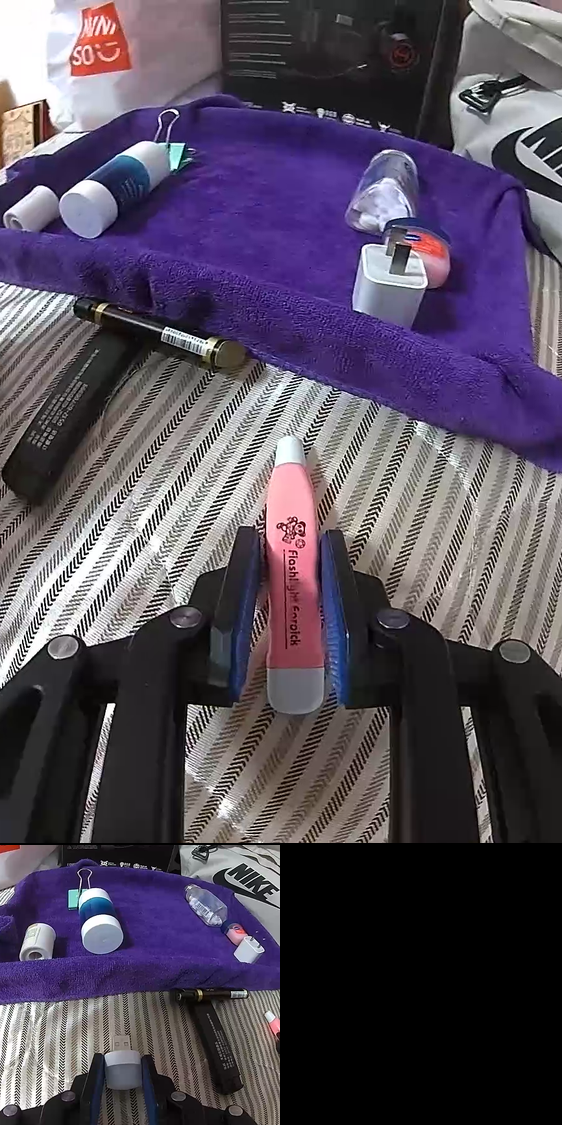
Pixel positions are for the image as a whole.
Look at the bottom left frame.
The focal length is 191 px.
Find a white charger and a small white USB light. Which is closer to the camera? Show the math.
White charger: at (249, 949), depth: about 17.8 cm
Small white USB light: at (122, 1070), depth: about 10.7 cm
Comparison: 10.7 < 17.8
Closer: small white USB light
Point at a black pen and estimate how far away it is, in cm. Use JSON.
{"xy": [213, 993], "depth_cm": 14.5}
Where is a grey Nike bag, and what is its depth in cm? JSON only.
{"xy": [264, 890], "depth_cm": 20.8}
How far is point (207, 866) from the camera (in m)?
0.254
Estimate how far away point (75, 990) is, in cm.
13.6
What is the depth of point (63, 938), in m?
0.176
